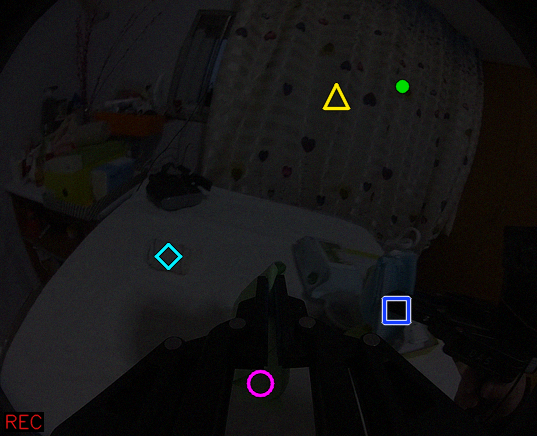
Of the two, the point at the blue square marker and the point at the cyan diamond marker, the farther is the point at the cyan diamond marker.
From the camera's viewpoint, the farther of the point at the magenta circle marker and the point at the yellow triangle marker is the point at the yellow triangle marker.
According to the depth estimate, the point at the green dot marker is 63.2 centimetres from the camera.
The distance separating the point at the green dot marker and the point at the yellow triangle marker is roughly 40.1 centimetres.
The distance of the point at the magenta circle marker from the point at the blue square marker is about 11.6 centimetres.
